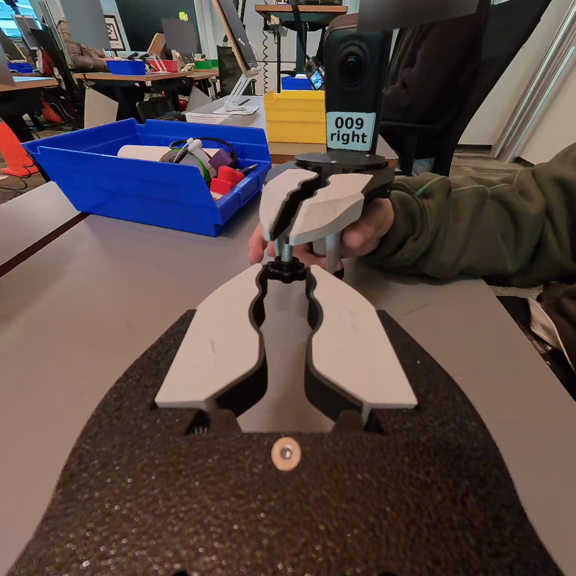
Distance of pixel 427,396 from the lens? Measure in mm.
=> 64 mm
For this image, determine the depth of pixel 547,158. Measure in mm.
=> 2621 mm
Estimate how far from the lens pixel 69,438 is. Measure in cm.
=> 17.0 cm
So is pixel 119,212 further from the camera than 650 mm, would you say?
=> no
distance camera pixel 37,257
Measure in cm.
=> 31.8 cm
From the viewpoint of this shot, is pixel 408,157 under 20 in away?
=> no
